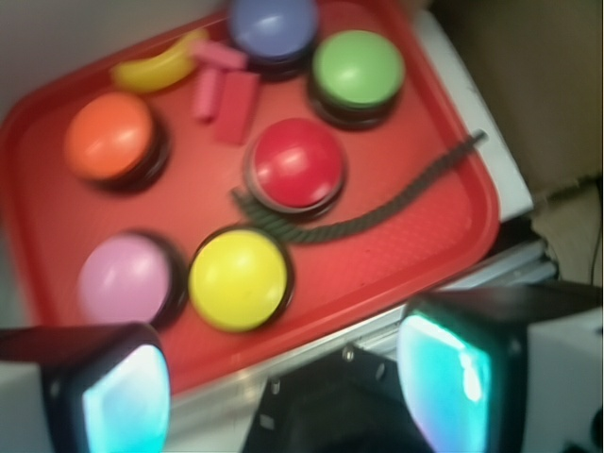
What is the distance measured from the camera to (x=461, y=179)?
0.279 m

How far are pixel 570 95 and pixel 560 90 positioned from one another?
1.0 cm

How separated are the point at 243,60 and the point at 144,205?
15.3cm

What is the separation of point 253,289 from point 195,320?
69mm

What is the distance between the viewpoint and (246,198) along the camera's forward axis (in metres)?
0.269

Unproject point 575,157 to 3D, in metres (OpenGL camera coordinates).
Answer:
(0.249, 0.064, -0.244)

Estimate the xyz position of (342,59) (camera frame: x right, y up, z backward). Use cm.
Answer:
(4.7, 14.5, -25.8)

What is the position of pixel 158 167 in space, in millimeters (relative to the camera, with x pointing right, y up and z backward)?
(-112, 56, -269)

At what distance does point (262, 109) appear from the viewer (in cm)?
28.6

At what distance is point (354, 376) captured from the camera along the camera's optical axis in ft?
0.753

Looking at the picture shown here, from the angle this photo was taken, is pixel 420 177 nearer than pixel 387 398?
No

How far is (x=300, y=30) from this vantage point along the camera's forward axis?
0.851 ft

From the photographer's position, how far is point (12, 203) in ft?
0.883

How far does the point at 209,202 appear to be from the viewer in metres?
0.275

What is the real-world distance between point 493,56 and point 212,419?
41.3 cm

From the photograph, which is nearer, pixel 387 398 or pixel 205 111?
pixel 387 398

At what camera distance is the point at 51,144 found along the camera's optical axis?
28.5 cm

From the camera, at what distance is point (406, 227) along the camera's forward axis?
0.897 ft

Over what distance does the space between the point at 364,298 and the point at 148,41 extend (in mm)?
300

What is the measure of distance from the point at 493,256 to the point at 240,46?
28.6 cm
